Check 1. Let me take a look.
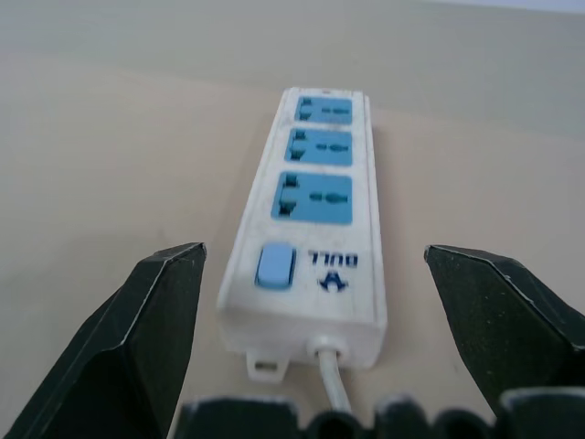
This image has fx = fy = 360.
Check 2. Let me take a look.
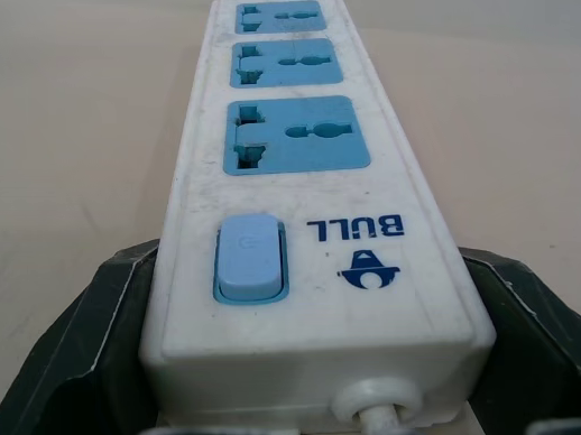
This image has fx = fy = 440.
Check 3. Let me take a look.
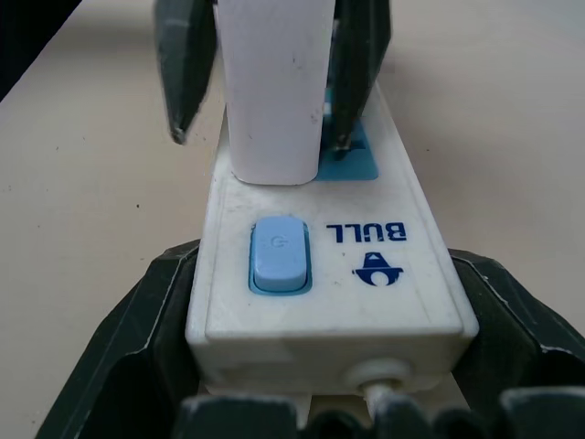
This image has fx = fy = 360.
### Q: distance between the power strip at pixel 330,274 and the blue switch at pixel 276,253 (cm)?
Somewhere around 1.2 centimeters.

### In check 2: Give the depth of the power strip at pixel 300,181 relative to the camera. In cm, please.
9.1 centimeters, roughly.

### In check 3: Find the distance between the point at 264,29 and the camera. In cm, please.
Depth: 6.8 centimeters.

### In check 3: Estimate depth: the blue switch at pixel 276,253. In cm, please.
Approximately 7.3 centimeters.

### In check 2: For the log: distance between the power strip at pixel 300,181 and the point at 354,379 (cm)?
Close to 4.0 centimeters.

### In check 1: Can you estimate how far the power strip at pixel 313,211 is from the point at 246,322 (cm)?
Estimated: 5.5 centimeters.

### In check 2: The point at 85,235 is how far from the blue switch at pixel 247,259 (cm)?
approx 6.8 centimeters

